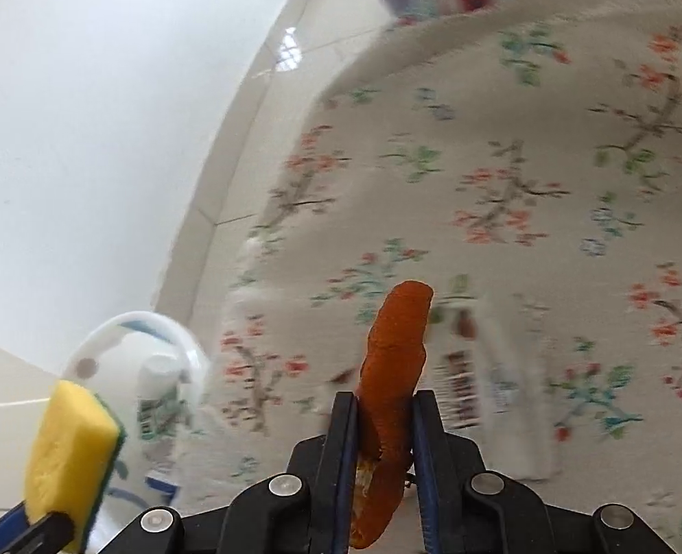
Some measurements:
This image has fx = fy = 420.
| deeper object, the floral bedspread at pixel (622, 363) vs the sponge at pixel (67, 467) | the sponge |
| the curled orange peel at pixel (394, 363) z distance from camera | 109 mm |
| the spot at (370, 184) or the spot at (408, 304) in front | the spot at (408, 304) |
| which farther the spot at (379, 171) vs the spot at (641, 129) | the spot at (379, 171) |
